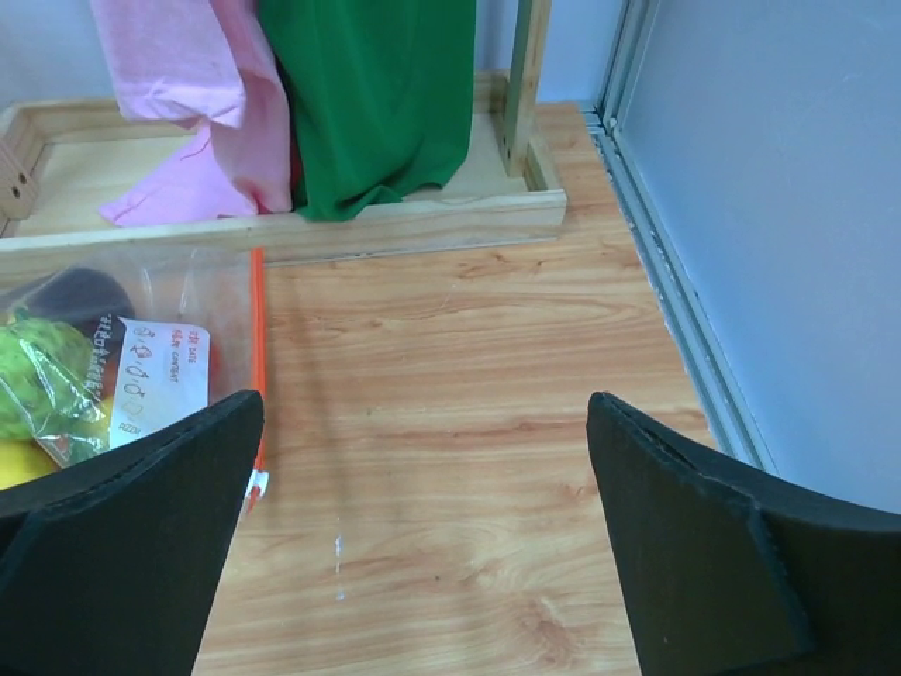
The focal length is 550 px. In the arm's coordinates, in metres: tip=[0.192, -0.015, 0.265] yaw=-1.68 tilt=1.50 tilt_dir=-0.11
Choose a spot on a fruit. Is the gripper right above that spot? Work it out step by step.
Fruit: at (45, 355)
Where the gripper would land: (428, 598)
Gap right in the picture ≈ -0.223 m
Gap up in the picture ≈ 0.104 m
Picture right, in the arm's axes = (cos(yaw), sin(yaw)) = (cos(-1.68), sin(-1.68)) = (-0.109, -0.994)
Picture up, in the arm's axes = (-sin(yaw), cos(yaw)) = (0.994, -0.109)
Move = gap right * picture right + gap up * picture up = -0.223 * (-0.109, -0.994) + 0.104 * (0.994, -0.109) = (0.128, 0.210) m
Goal = tip + move = (0.192, -0.015) + (0.128, 0.210) = (0.320, 0.195) m
Length of the move = sqrt(0.128^2 + 0.210^2) = 0.246 m
Lined up (within 0.02 m)? 0.246 >= 0.02, so no
